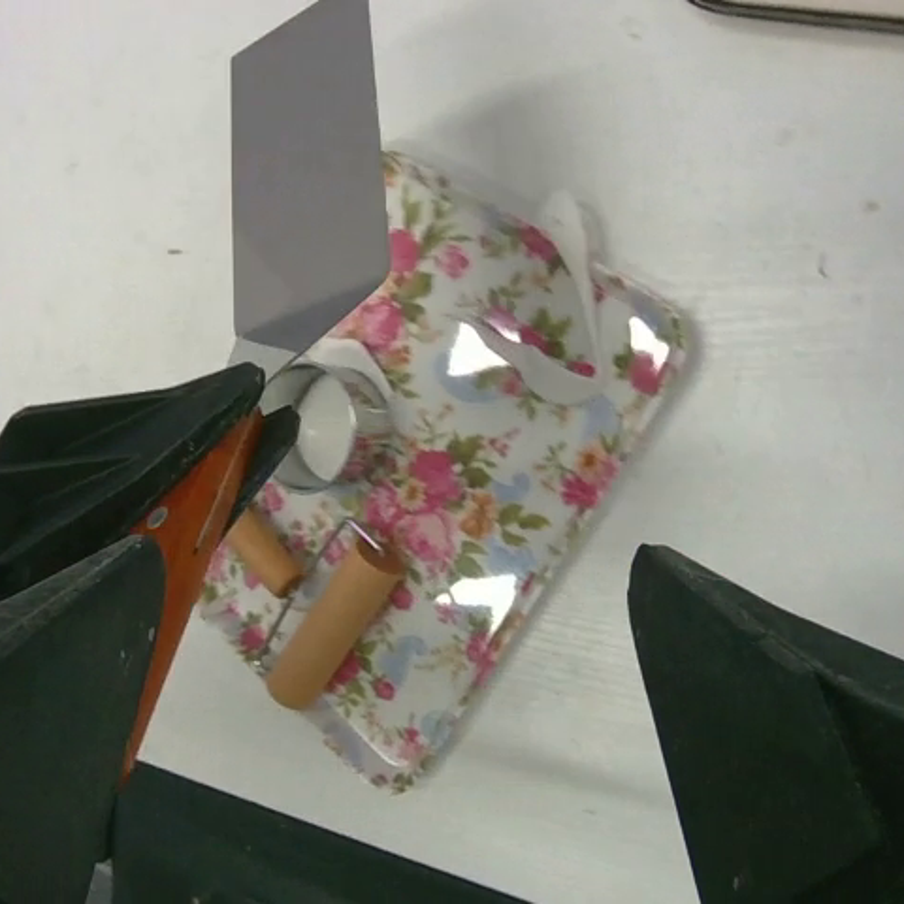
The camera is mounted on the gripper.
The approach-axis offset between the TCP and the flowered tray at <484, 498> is 16.8 centimetres.
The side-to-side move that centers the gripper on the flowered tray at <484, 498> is 4.1 centimetres right.
